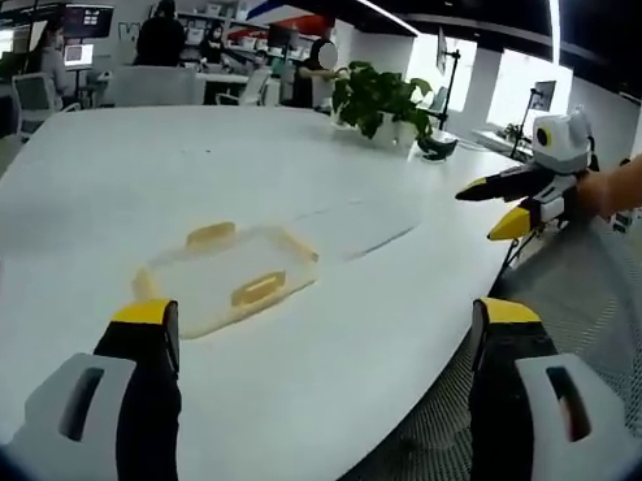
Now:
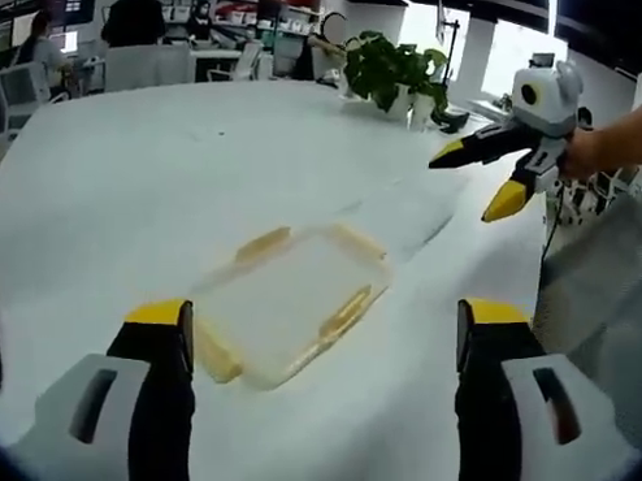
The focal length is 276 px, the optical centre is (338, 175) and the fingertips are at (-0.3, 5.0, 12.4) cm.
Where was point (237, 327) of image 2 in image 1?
[175, 292]
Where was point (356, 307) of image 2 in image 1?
[268, 288]
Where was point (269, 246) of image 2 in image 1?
[215, 237]
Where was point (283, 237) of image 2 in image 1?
[228, 231]
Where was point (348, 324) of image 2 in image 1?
[264, 303]
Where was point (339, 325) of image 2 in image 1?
[252, 300]
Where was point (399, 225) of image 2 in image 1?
[346, 235]
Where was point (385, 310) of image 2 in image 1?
[302, 299]
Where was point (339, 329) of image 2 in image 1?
[253, 304]
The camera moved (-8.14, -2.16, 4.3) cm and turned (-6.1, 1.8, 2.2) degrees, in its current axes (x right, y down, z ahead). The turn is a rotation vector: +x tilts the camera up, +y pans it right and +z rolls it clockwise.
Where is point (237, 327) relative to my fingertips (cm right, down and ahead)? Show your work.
Match in image 1: (175, 292)
Lens distortion: too large to triangulate
Depth by eye ≈ 17.8 cm
Right of the camera ≈ -7.8 cm
Down from the camera ≈ 11.7 cm
Offset = (right, down, depth) - fingertips = (-7.8, 11.7, 17.8) - (-0.3, 5.0, 12.4) = (-7.5, 6.7, 5.4) cm
Between the fingers? no
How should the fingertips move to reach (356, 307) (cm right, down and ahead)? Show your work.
Match in image 1: (268, 288)
Lens distortion: too large to triangulate
Depth by eye ≈ 19.6 cm
Right of the camera ≈ 1.4 cm
Down from the camera ≈ 10.2 cm
Offset = (right, down, depth) - fingertips = (1.4, 10.2, 19.6) - (-0.3, 5.0, 12.4) = (1.7, 5.2, 7.2) cm
Between the fingers? no
